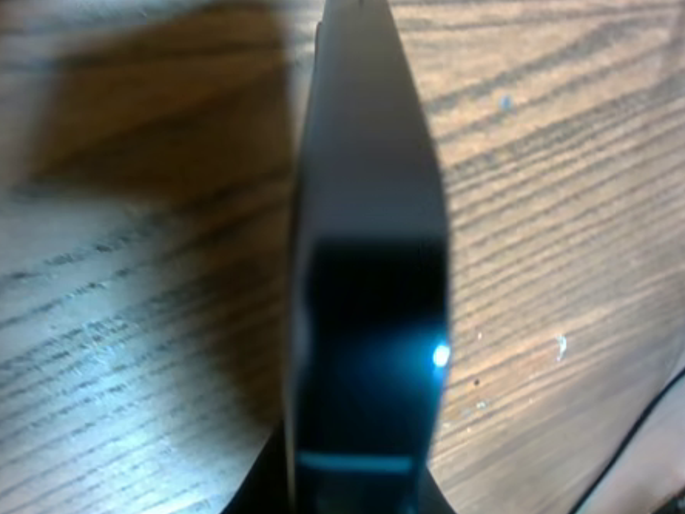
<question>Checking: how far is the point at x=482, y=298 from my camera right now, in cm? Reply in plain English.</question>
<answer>From the viewpoint of this photo, the point at x=482, y=298 is 17.8 centimetres away.</answer>
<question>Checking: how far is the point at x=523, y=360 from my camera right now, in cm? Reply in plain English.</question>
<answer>From the viewpoint of this photo, the point at x=523, y=360 is 21.7 centimetres away.</answer>
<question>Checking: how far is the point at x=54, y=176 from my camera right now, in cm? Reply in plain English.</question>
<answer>From the viewpoint of this photo, the point at x=54, y=176 is 8.8 centimetres away.</answer>
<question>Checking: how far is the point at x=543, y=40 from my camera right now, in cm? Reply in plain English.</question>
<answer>From the viewpoint of this photo, the point at x=543, y=40 is 13.7 centimetres away.</answer>
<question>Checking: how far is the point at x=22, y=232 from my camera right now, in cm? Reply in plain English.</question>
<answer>From the viewpoint of this photo, the point at x=22, y=232 is 9.0 centimetres away.</answer>
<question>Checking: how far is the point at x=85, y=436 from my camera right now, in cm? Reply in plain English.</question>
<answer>From the viewpoint of this photo, the point at x=85, y=436 is 11.7 centimetres away.</answer>
